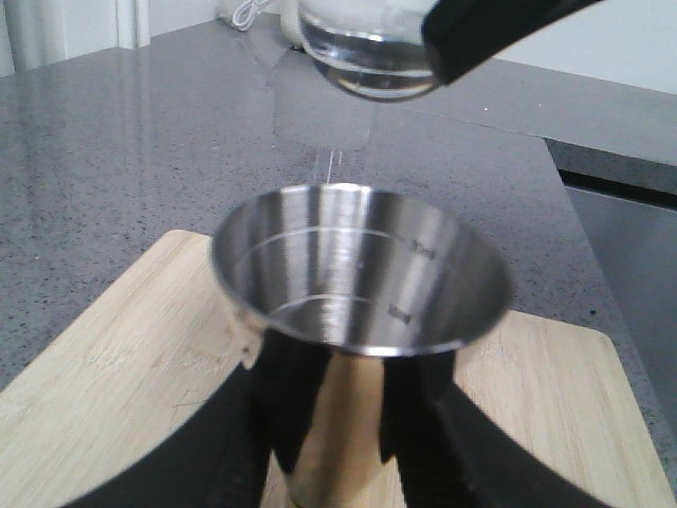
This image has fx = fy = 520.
From this vantage point, how far off is the steel jigger @ <360, 271>? In cm, please. Tell me briefly. -> From the lens, the steel jigger @ <360, 271> is about 11.1cm away.
Estimate depth: the spot at pixel <542, 410>. In cm, please. Tell me briefly. -> The z-distance from the camera to the spot at pixel <542, 410> is 25.2cm.
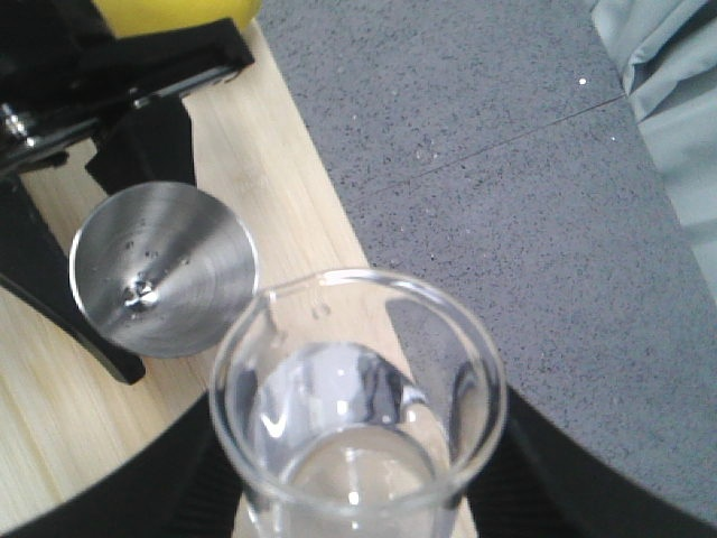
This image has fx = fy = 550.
From this vantage point, how far off is the spot at pixel <105, 393>? In cm, please. Tell me briefly. -> From the lens, the spot at pixel <105, 393> is about 24.8cm away.
Estimate depth: the spot at pixel <6, 150>. In cm, please. Tell me briefly. -> The z-distance from the camera to the spot at pixel <6, 150> is 13.9cm.
